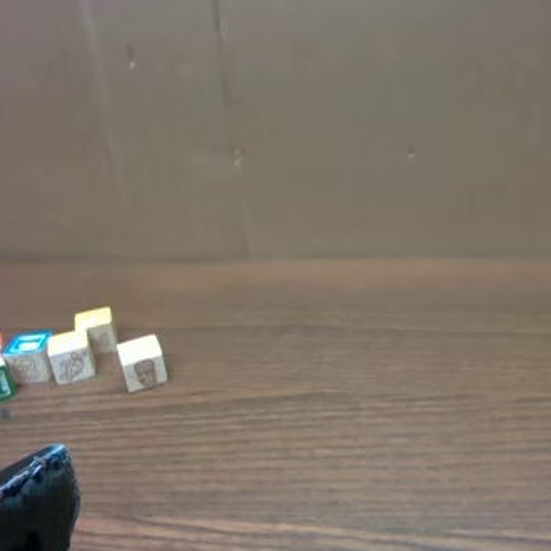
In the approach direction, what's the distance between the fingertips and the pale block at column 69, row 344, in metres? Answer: 0.301 metres
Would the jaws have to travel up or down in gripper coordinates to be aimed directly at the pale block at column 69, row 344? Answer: down
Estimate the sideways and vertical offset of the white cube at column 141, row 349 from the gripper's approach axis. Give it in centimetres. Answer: left: 15.3 centimetres, down: 15.6 centimetres
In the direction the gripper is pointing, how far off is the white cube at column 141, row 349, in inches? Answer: 11.4 inches
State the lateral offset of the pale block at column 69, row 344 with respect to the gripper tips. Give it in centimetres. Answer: left: 21.6 centimetres
